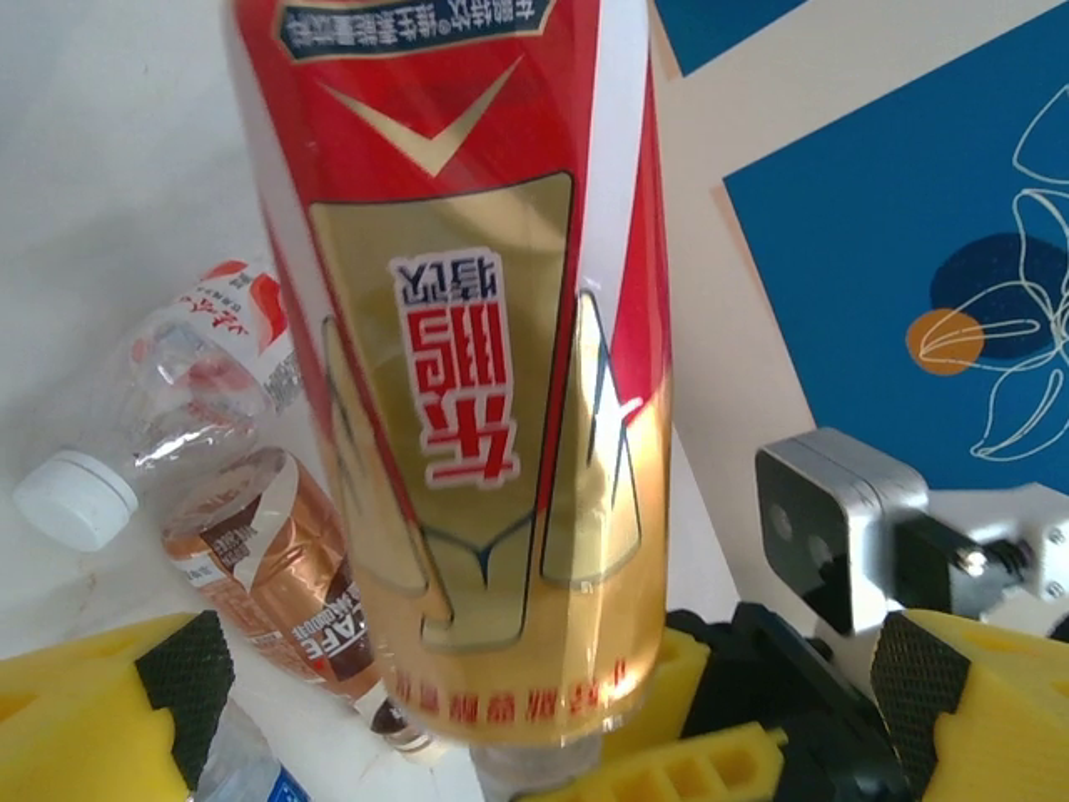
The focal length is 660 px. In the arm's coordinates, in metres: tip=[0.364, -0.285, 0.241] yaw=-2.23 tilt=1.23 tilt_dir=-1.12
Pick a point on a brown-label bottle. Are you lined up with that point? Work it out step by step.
Brown-label bottle: pixel (276, 577)
Going straight down, the gripper lands at: (13, 737)
Gap right in the picture ≈ 0.049 m
Gap up in the picture ≈ 0.053 m
Picture right, in the arm's axes = (cos(yaw), sin(yaw)) = (cos(-2.23), sin(-2.23)) = (-0.612, -0.790)
Picture up, in the arm's axes = (-sin(yaw), cos(yaw)) = (0.790, -0.612)
Move = gap right × picture right + gap up × picture up = 0.049 × (-0.612, -0.790) + 0.053 × (0.790, -0.612) = (0.012, -0.071) m
Target = tip + move = (0.364, -0.285) + (0.012, -0.071) = (0.376, -0.356) m
Distance to move = √(0.012² + (-0.071)²) = 0.072 m
Lined up (within 0.02 m)? 0.072 ≥ 0.02, so no
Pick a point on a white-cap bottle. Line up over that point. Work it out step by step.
White-cap bottle: pixel (176, 410)
Going straight down, the gripper lands at: (13, 737)
Gap right in the picture ≈ -0.005 m (as if seen from straight overhead; perspective puts the point's pixel right of the landing spot)
Gap up in the picture ≈ 0.099 m
Picture right, in the arm's axes = (cos(yaw), sin(yaw)) = (cos(-2.23), sin(-2.23)) = (-0.612, -0.790)
Picture up, in the arm's axes = (-sin(yaw), cos(yaw)) = (0.790, -0.612)
Move = gap right × picture right + gap up × picture up = -0.005 × (-0.612, -0.790) + 0.099 × (0.790, -0.612) = (0.081, -0.057) m
Target = tip + move = (0.364, -0.285) + (0.081, -0.057) = (0.445, -0.342) m
Distance to move = √(0.081² + (-0.057)²) = 0.099 m
Lined up before the move (within 0.02 m)? 0.099 ≥ 0.02, so no
